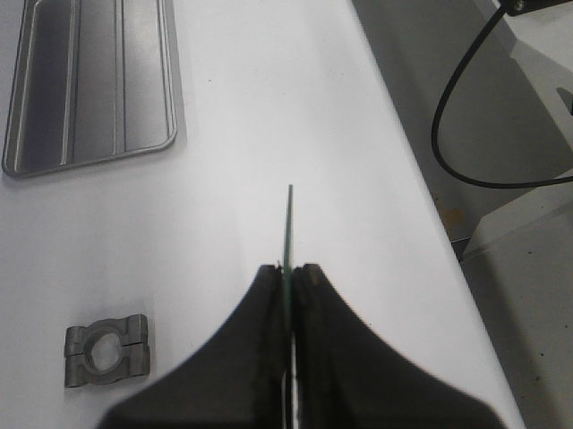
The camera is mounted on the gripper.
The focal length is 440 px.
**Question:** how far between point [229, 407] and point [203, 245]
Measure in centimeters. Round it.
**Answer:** 28 cm.

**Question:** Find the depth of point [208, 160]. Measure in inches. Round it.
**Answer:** 14 in.

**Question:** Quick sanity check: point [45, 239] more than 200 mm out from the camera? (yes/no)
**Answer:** Yes.

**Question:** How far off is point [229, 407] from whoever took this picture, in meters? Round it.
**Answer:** 0.06 m.

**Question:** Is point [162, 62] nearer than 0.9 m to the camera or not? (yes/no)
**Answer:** Yes.

